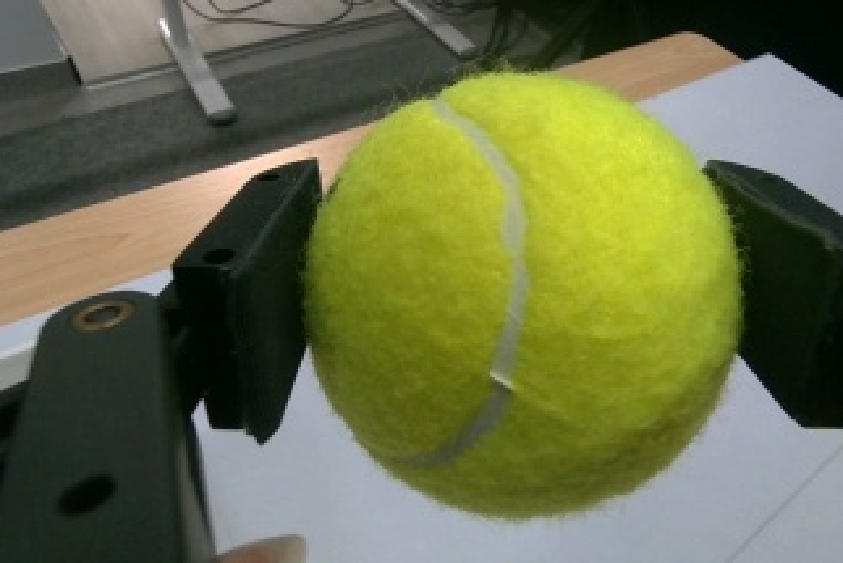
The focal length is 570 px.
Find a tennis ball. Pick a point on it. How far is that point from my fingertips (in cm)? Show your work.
Where the fingertips would meet: at (498, 224), depth ≈ 10.8 cm
Tennis ball: at (522, 276), depth ≈ 7.1 cm
Ahead = object depth - fingertip depth = 7.1 - 10.8 = -3.7 cm
Right of the fingertips ≈ 0.1 cm
Down from the fingertips ≈ 0.8 cm
Straight-line distance = √(ahead² + right² + down²) = √((-3.7)² + 0.1² + 0.8²) = 3.8 cm
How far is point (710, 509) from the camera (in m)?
0.287
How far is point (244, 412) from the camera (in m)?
0.082
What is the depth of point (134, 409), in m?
0.058
